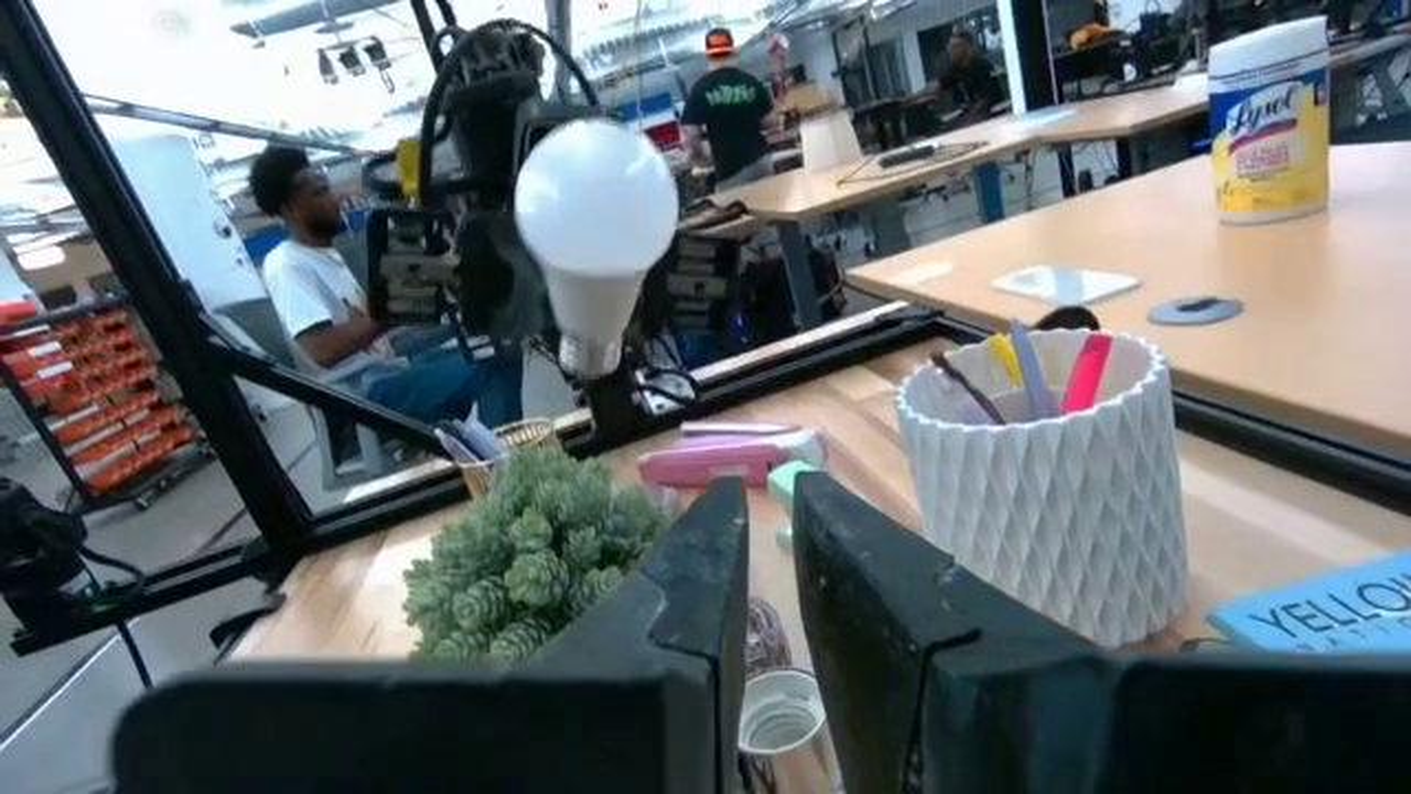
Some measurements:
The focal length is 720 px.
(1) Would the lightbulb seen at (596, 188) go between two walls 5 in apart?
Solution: yes
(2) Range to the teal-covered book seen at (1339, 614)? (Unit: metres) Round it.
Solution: 0.27 m
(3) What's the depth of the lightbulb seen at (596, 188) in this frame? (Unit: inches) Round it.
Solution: 10 in
